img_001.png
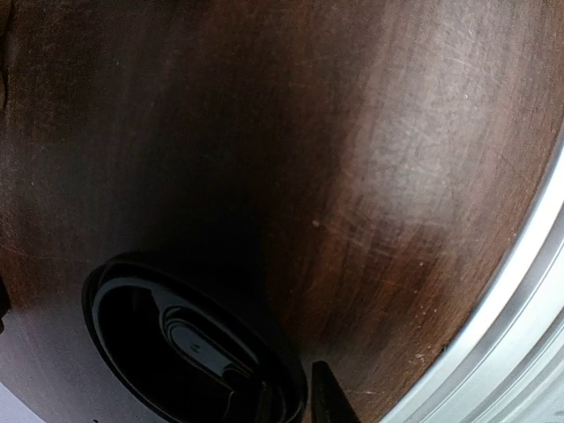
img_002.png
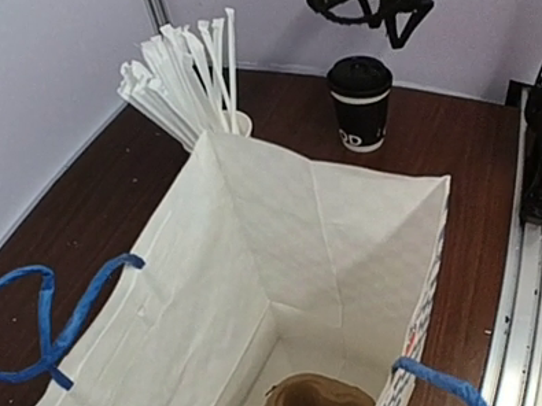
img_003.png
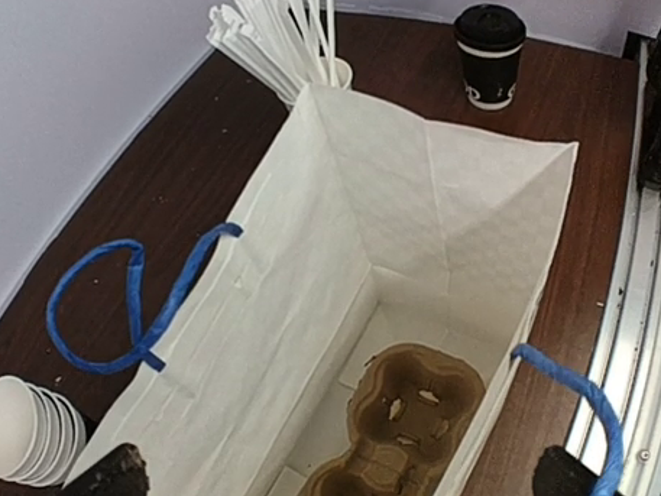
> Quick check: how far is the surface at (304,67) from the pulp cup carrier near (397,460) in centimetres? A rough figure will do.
42 cm
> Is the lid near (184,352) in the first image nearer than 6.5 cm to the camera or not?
No
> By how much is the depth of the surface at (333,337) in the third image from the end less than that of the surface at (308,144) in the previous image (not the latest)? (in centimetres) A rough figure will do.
59 cm
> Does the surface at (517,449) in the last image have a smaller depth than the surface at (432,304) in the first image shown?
No
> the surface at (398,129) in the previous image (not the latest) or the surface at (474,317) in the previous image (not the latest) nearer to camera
The surface at (474,317) in the previous image (not the latest)
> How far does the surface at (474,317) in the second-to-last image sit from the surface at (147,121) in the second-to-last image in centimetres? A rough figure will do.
64 cm
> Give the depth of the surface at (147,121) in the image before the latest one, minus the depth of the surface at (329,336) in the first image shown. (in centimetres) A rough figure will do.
72 cm
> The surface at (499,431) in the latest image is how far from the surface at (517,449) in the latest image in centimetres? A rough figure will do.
2 cm
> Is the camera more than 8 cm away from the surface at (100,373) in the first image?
Yes
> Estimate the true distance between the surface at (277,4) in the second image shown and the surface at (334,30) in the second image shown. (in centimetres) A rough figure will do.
12 cm
